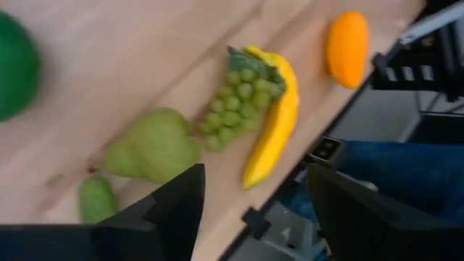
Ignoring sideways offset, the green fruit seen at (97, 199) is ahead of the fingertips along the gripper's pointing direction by 93mm.
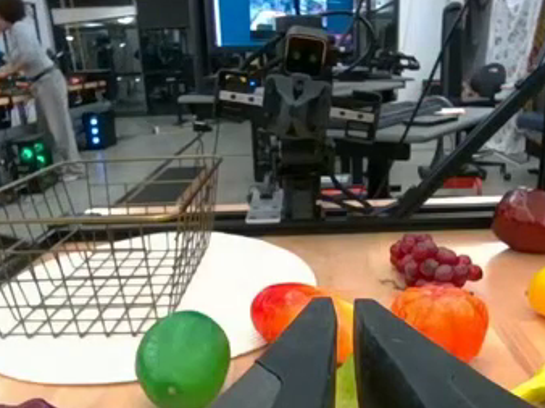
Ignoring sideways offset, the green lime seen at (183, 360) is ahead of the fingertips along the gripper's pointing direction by 208mm.
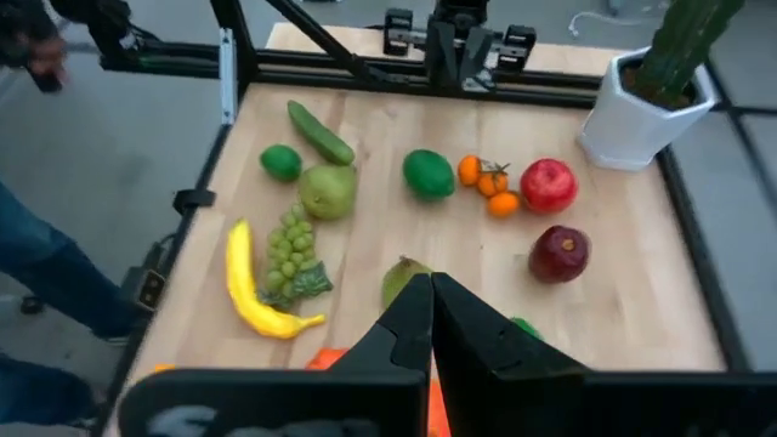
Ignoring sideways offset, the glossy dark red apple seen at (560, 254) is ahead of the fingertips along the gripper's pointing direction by 335mm.
